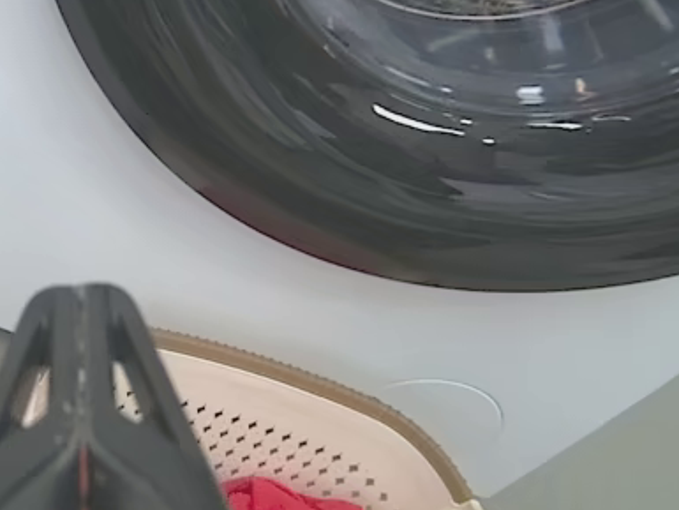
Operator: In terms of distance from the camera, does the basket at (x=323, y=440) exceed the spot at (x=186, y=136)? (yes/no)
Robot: yes
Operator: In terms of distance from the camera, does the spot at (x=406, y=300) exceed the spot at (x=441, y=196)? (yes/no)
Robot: yes
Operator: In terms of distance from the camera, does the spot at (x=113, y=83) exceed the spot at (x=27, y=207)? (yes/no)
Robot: no
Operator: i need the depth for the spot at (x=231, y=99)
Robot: 49.3 cm
